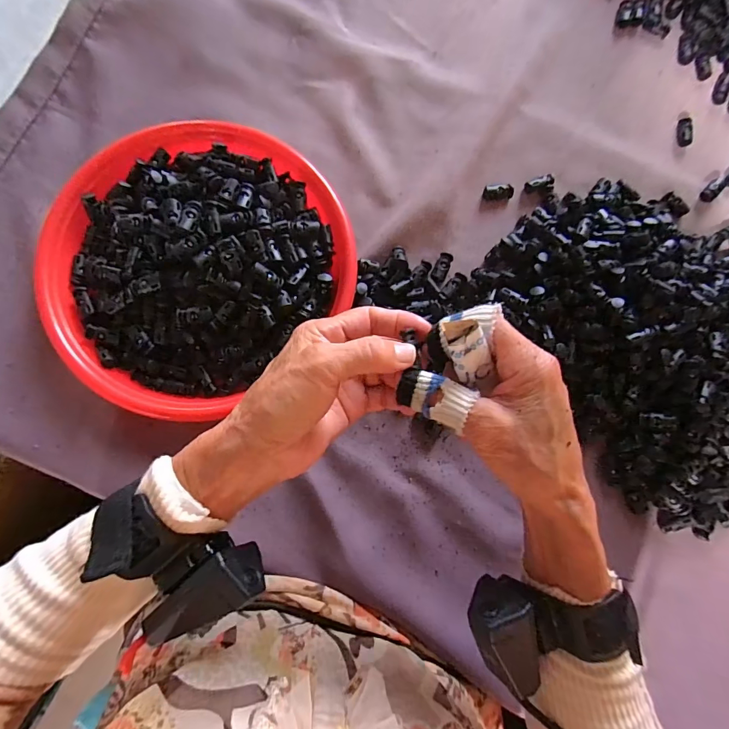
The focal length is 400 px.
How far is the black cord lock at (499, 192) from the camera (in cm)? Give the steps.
Edge pixels: (482, 193), (514, 192)
Actual size ~ 3.1 cm
Size in the image = sqrt((514 - 482)**2 + (193 - 192)**2) = 32 px
Depth = focal length * actual size / size in the image = 400 * 3.1 / 32 = 38.8 cm
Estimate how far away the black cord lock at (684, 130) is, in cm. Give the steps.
Edge pixels: (684, 117), (684, 148)
Actual size ~ 3.2 cm
Size in the image = 148 - 117 = 31 px
Depth = focal length * actual size / size in the image = 400 * 3.2 / 31 = 41.3 cm
